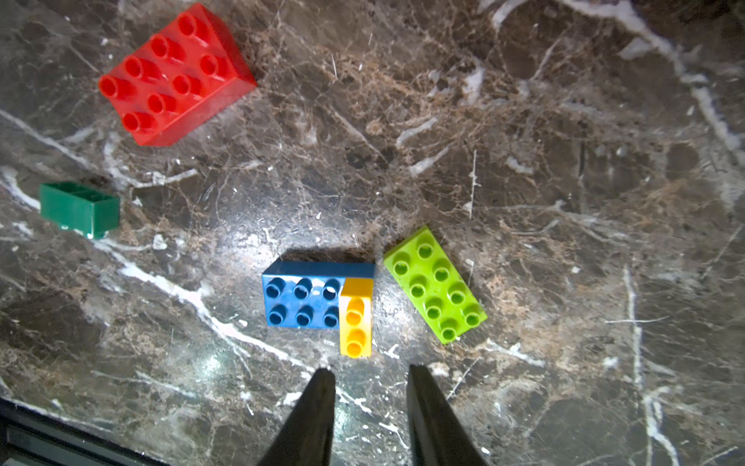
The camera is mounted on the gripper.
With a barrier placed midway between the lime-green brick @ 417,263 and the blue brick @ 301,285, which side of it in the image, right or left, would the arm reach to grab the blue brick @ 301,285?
left
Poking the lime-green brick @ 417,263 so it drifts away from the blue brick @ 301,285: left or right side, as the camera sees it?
left
